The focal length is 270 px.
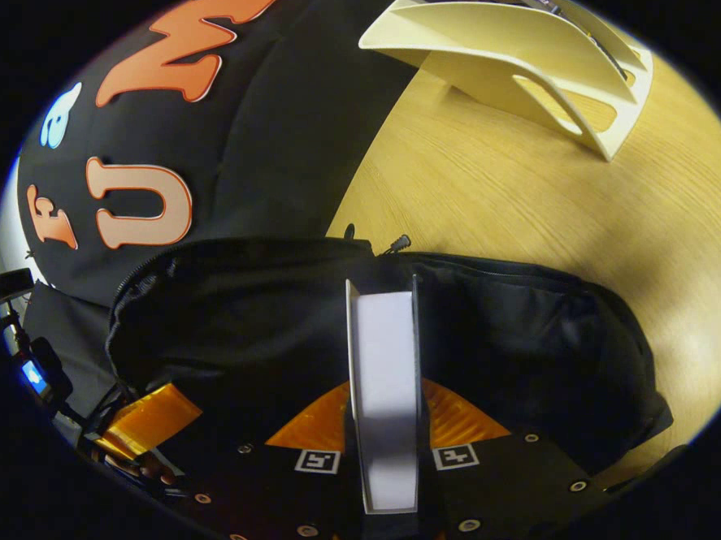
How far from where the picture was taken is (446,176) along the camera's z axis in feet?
1.064

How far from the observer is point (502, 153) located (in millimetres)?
240

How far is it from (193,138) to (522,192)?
572 millimetres

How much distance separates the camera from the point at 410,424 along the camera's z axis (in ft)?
0.335

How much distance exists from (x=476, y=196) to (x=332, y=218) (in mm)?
506

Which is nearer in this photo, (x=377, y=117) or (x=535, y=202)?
(x=535, y=202)

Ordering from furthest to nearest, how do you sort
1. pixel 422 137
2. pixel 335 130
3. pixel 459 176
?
1. pixel 335 130
2. pixel 422 137
3. pixel 459 176

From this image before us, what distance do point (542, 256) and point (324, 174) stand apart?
20.89 inches

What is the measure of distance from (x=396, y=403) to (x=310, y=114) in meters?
0.568

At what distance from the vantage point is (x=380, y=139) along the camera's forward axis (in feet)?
1.715

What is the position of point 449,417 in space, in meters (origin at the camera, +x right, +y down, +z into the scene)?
(0.037, 0.072, 0.090)

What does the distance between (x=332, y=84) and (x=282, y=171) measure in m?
0.252

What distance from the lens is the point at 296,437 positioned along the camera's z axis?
0.078 meters

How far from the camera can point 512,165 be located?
0.756 ft

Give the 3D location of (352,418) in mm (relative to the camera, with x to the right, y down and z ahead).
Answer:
(-5, 74, 98)

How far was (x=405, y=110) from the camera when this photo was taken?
1.429 ft

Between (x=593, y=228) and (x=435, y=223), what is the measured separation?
210mm

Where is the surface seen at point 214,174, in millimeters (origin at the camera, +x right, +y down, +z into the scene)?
(-324, -235, 474)

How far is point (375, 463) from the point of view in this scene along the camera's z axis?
0.094 metres

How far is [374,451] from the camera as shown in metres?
0.097

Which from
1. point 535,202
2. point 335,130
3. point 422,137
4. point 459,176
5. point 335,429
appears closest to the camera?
point 335,429

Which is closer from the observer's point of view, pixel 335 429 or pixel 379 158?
pixel 335 429
